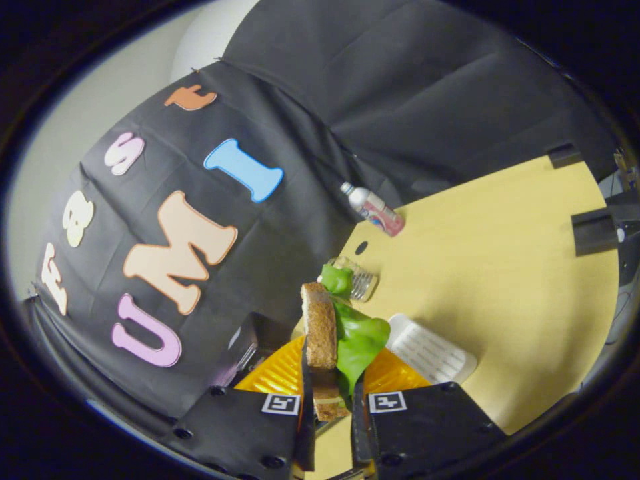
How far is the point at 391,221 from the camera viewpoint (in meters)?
0.496

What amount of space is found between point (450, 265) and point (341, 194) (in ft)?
2.017

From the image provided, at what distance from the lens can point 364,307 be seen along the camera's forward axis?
428 millimetres

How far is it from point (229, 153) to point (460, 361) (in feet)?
2.975

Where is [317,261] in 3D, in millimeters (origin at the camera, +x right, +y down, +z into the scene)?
(-11, 86, 775)

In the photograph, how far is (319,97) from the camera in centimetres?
69.6

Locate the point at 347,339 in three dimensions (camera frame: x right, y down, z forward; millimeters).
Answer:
(13, 56, 96)

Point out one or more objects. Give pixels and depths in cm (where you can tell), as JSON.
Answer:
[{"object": "orange ribbed plate", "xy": [275, 373], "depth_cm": 8.4}, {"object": "pink-labelled bottle", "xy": [376, 210], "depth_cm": 49.1}, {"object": "white slotted tray", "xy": [431, 350], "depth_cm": 18.5}, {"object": "clear bottle", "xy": [360, 280]}, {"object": "tan table", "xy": [501, 267], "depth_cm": 22.1}]

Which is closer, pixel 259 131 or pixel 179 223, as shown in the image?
pixel 179 223

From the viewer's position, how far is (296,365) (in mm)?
91

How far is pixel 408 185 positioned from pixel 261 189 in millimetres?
612

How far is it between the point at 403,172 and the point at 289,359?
91.2cm

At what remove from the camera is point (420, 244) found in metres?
0.419

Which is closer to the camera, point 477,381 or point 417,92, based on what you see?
point 477,381

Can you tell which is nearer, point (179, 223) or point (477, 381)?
point (477, 381)

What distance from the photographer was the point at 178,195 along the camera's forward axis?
633 millimetres

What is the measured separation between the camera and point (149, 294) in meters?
0.543

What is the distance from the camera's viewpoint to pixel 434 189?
80.7 centimetres
